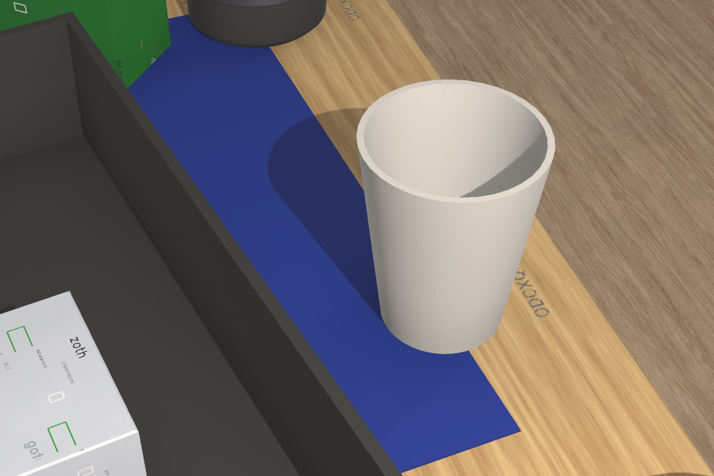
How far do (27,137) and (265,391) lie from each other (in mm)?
221

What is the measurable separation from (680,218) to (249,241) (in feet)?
4.041

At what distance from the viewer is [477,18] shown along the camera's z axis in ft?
6.830

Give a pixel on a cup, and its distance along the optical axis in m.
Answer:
[444, 239], 0.473 m

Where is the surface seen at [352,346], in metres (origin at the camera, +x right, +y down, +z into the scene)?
(-0.002, 0.049, 0.536)

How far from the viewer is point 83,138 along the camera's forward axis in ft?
2.096

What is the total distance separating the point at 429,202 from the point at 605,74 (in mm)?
1573

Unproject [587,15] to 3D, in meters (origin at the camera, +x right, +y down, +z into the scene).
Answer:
(0.405, -0.392, 2.093)

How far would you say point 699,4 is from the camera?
212.2cm

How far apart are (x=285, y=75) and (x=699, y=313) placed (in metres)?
1.025

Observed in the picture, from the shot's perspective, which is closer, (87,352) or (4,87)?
(87,352)

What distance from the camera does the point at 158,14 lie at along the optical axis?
26.95 inches

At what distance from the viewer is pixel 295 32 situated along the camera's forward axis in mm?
706

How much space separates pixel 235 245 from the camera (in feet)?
1.556

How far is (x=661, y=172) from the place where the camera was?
70.02 inches

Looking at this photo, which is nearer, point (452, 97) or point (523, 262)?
point (452, 97)

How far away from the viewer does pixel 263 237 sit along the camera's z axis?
588mm
